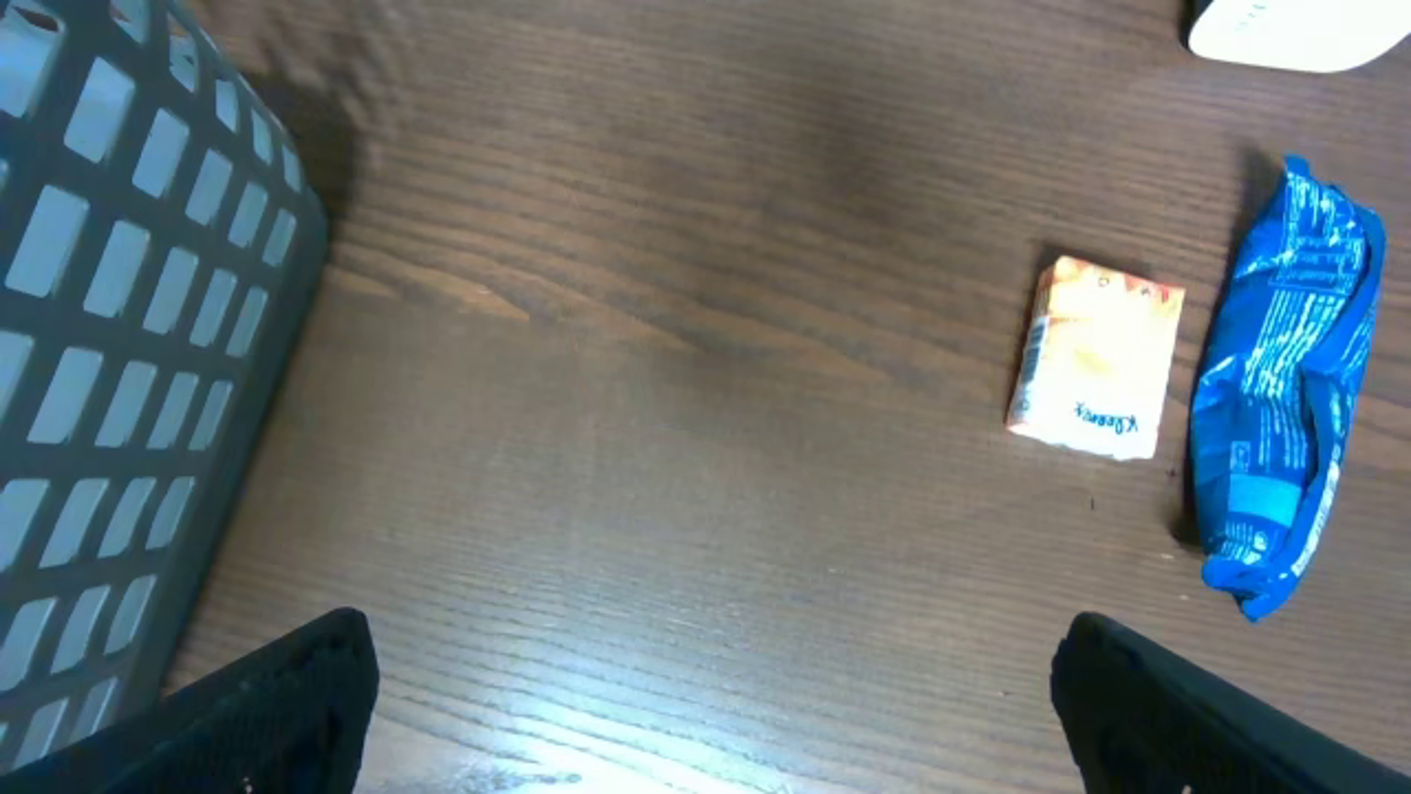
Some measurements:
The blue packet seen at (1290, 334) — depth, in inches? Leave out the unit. 11.8
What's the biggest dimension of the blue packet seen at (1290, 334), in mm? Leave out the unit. 175
